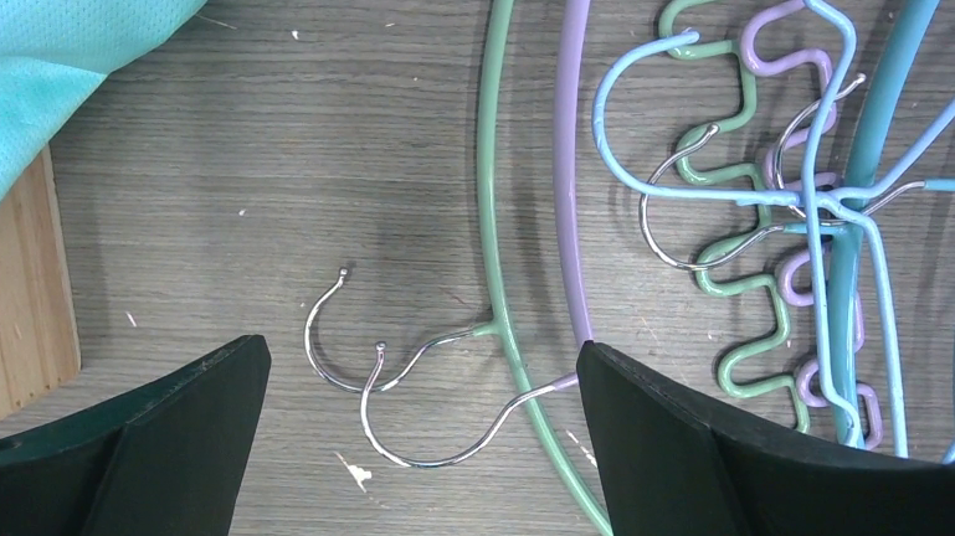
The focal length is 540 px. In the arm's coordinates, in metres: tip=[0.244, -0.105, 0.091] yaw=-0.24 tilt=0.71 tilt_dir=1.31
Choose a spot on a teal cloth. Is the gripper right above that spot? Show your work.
Teal cloth: at (13, 50)
Where the gripper would land: (419, 299)
Gap right in the picture ~ -0.100 m
Gap up in the picture ~ 0.079 m
Picture right, in the arm's axes = (cos(yaw), sin(yaw)) = (cos(-0.24), sin(-0.24)) = (0.971, -0.238)
Picture up, in the arm's axes = (-sin(yaw), cos(yaw)) = (0.238, 0.971)
Move = gap right * picture right + gap up * picture up = -0.100 * (0.971, -0.238) + 0.079 * (0.238, 0.971) = (-0.078, 0.101) m
Target = tip + move = (0.244, -0.105) + (-0.078, 0.101) = (0.166, -0.004) m
Length of the move = sqrt((-0.078)**2 + 0.101**2) = 0.128 m
Lined up (within 0.02 m)? 0.128 >= 0.02, so no
